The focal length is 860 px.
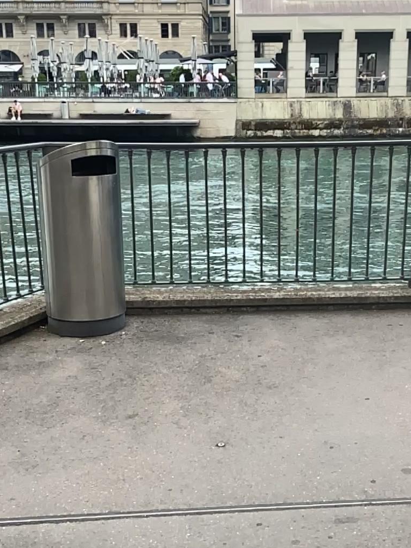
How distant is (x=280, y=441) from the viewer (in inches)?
145

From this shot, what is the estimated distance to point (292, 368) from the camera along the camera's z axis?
4.61m

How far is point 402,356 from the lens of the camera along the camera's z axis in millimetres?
4722

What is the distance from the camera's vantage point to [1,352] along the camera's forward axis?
16.4 feet

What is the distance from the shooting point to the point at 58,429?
3.90m

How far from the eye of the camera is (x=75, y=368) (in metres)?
4.72

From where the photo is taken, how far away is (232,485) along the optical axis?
130 inches

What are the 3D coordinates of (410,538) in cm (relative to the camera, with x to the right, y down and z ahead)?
(69, 90, 283)

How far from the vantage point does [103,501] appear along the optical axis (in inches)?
126

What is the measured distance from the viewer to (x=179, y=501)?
3.18 meters
